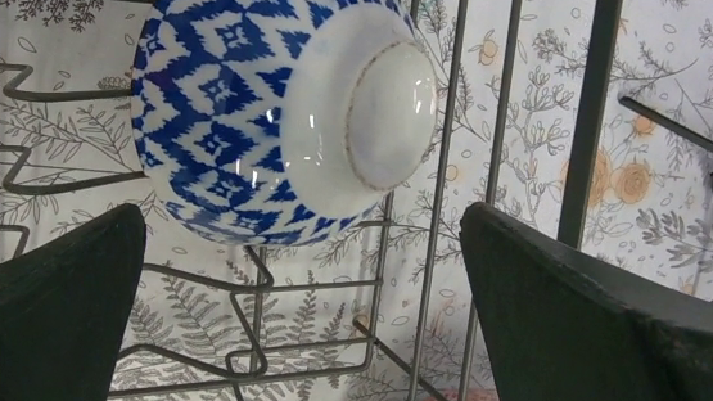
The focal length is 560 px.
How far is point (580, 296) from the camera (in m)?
0.085
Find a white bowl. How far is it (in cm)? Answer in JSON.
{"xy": [285, 75], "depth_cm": 15.4}
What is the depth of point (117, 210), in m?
0.135
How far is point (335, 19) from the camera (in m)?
0.158
